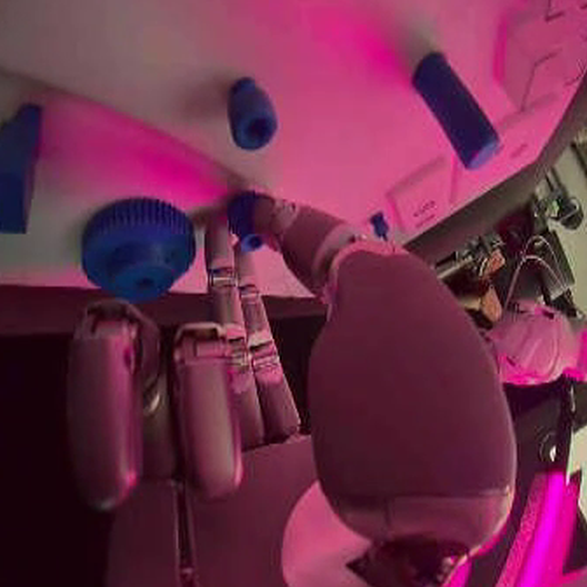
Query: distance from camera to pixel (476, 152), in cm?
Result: 6.7 cm
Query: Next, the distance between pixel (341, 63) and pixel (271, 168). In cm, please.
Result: 5.2 cm
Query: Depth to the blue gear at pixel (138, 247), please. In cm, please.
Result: 9.7 cm
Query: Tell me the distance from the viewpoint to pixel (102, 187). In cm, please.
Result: 7.6 cm
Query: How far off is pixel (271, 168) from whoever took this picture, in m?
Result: 0.109 m
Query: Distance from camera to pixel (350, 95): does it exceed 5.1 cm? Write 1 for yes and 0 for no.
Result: 1
